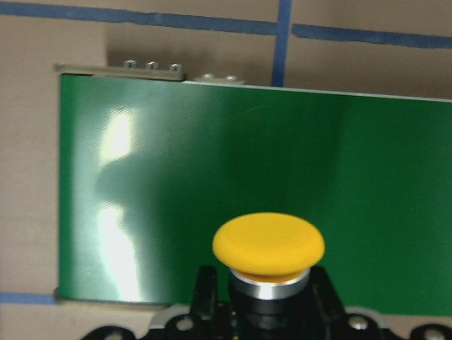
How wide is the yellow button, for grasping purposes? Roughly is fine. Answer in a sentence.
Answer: It measures about 0.04 m.
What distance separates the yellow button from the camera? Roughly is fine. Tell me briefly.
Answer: Roughly 0.14 m from the viewpoint.
